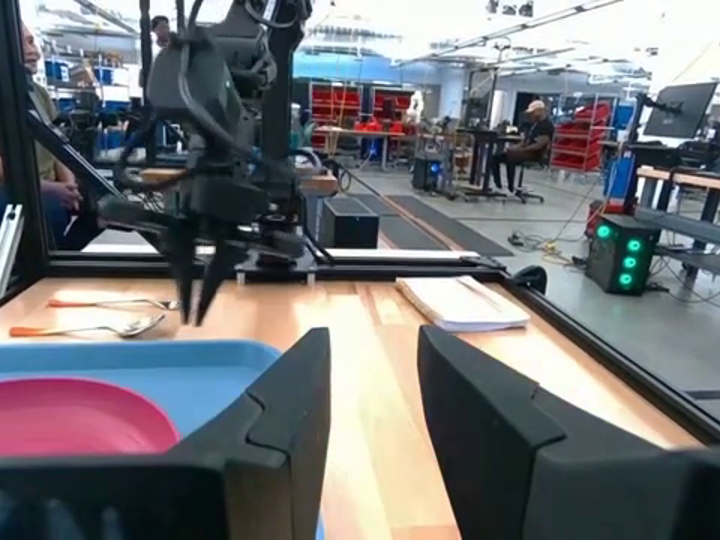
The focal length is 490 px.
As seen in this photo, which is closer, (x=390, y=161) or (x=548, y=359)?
(x=548, y=359)

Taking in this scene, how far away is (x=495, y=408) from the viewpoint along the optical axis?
2.69 inches

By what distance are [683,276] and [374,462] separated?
4072 mm

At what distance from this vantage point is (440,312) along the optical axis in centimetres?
64.8

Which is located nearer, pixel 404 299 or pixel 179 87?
pixel 179 87

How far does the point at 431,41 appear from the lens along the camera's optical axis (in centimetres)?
513.8

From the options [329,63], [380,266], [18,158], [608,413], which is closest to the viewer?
[608,413]

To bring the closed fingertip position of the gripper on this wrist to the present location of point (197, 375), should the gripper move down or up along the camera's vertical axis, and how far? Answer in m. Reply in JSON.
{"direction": "down", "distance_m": 0.087}

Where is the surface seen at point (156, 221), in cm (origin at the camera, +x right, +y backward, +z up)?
(-17.3, -40.1, 4.1)

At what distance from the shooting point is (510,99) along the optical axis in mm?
5292

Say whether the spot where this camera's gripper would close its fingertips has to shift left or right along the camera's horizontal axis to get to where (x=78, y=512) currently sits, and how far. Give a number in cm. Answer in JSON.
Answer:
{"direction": "left", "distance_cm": 2.3}

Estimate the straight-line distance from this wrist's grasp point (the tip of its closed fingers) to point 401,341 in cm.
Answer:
48.5

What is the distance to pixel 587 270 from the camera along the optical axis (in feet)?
12.094

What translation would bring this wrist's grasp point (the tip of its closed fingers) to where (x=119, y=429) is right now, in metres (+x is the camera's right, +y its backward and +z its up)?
(-0.184, -0.240, -0.101)

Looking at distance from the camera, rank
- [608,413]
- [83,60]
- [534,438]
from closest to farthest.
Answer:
[534,438] < [608,413] < [83,60]

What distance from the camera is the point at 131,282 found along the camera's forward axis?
0.698m

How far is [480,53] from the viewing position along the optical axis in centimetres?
522.7

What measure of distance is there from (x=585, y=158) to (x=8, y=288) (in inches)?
215.86

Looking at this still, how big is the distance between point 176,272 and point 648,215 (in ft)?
12.396

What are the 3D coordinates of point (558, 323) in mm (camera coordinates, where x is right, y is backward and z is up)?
(265, -662, -71)

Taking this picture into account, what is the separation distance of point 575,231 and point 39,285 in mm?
4571

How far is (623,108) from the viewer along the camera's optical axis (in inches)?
197.70

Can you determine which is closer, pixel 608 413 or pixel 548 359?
pixel 608 413

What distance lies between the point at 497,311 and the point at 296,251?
0.317 m

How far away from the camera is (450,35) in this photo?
16.843ft

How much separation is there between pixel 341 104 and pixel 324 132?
36.0cm

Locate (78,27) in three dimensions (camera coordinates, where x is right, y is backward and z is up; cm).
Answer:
(-258.8, -427.5, 223.1)
